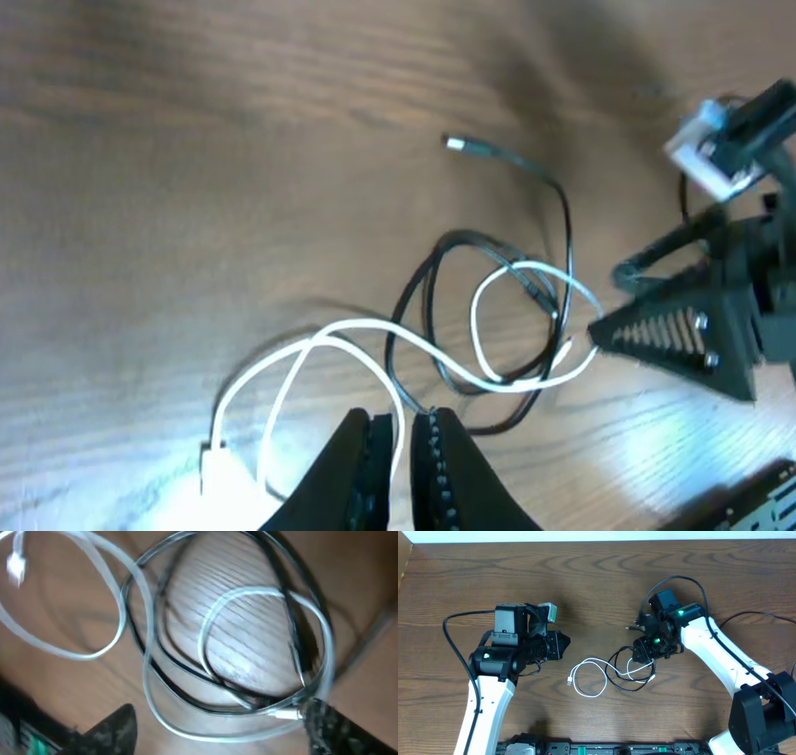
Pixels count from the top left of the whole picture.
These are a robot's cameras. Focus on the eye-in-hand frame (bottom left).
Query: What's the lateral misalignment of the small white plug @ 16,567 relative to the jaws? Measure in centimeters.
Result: Left 19.0 centimeters.
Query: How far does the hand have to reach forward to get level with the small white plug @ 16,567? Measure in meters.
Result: ~0.168 meters.
